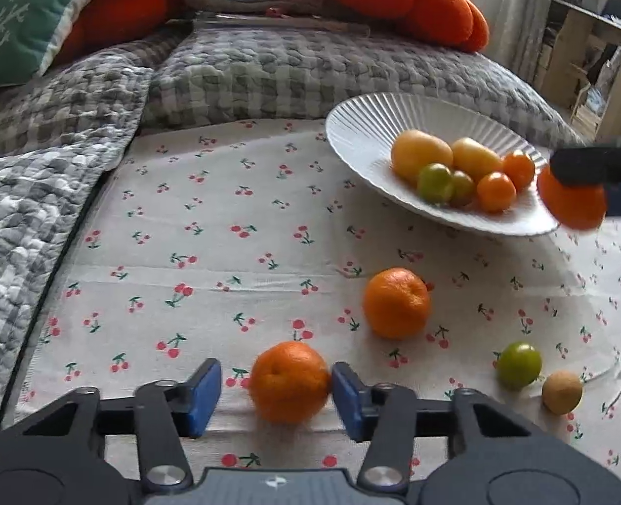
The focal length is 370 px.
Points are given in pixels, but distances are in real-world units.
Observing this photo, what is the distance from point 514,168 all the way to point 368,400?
253mm

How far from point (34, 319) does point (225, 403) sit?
0.138 metres

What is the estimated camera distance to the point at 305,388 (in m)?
0.139

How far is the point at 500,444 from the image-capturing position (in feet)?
0.205

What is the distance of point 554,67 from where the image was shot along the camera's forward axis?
1.743 metres

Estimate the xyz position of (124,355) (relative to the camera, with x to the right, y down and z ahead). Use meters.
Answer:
(-0.101, 0.055, 0.177)

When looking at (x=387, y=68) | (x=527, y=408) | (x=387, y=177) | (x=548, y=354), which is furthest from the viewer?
(x=387, y=68)

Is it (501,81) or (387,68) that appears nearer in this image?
(387,68)

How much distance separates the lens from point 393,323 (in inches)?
7.28

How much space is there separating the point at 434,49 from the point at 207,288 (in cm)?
44.8

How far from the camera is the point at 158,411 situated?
0.079 metres

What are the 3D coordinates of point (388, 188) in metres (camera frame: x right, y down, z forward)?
(0.052, -0.043, 0.243)

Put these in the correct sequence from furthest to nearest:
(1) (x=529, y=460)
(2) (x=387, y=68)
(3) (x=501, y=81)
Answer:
(3) (x=501, y=81) > (2) (x=387, y=68) > (1) (x=529, y=460)

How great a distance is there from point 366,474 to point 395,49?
0.469m

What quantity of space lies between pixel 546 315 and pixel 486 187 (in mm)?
102

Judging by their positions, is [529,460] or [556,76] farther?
[556,76]

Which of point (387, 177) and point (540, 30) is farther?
point (540, 30)

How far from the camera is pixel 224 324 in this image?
7.81 inches

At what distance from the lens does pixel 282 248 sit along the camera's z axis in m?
0.244

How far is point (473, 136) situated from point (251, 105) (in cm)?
22.6

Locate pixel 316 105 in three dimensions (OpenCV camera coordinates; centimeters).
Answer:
(0.9, -15.5, 36.8)

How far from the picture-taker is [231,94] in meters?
0.348

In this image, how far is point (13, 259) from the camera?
17.2 cm
